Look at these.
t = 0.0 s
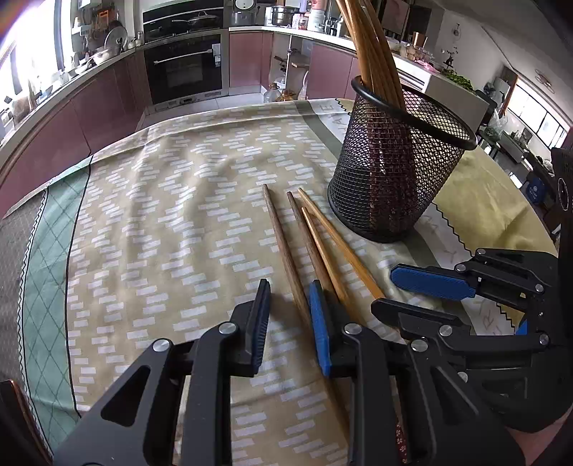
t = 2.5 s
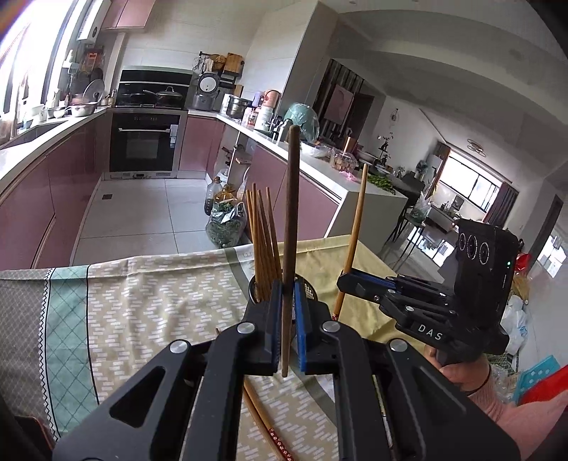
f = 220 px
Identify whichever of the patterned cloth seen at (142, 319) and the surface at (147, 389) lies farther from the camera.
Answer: patterned cloth seen at (142, 319)
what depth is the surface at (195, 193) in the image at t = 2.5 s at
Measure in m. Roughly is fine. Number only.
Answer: 2.10
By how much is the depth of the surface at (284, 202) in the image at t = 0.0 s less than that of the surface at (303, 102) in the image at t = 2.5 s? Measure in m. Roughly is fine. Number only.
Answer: 1.62
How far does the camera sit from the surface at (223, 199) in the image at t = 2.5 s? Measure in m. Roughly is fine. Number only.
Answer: 1.67
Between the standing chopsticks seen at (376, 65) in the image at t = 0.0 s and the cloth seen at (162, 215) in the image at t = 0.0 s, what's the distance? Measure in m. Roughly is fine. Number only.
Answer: 0.19
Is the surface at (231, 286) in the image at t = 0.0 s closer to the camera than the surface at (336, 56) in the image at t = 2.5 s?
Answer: yep
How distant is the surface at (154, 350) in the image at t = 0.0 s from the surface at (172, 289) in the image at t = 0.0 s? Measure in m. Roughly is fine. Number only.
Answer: 0.07
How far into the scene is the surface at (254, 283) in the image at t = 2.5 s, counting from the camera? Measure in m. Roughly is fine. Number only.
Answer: 0.27
